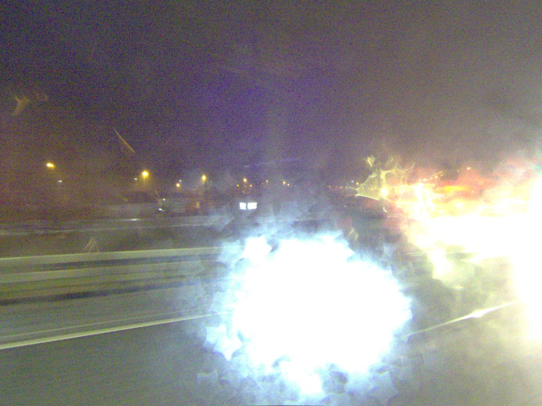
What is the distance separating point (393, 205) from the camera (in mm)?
14492

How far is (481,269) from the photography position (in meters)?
3.89

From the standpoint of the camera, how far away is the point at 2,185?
10.3 metres

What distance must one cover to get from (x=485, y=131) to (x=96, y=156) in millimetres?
16476

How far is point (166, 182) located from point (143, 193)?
91cm

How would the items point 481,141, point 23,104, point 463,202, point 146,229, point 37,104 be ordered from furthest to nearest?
point 463,202
point 481,141
point 23,104
point 37,104
point 146,229

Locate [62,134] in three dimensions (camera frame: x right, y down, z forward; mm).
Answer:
(-6508, -2071, 10787)

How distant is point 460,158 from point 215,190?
1595 cm

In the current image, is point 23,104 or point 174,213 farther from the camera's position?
point 23,104

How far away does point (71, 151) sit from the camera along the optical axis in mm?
10966

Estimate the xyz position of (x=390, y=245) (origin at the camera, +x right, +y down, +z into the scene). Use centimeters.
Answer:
(141, 49, 387)

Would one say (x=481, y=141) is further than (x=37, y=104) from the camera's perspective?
Yes

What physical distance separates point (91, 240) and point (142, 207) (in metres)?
1.57

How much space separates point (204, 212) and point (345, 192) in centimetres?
483

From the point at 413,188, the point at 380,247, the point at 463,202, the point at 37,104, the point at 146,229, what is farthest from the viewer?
the point at 413,188

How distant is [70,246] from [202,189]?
10.2 metres

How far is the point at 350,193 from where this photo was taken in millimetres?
11210

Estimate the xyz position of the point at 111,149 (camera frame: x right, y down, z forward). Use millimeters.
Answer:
(-5469, -1769, 11772)

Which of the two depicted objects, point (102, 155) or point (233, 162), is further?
point (233, 162)

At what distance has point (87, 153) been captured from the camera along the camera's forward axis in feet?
39.1

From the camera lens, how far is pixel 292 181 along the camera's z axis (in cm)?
1846

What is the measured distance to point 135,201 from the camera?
9.72 metres

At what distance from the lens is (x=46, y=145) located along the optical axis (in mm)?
10311
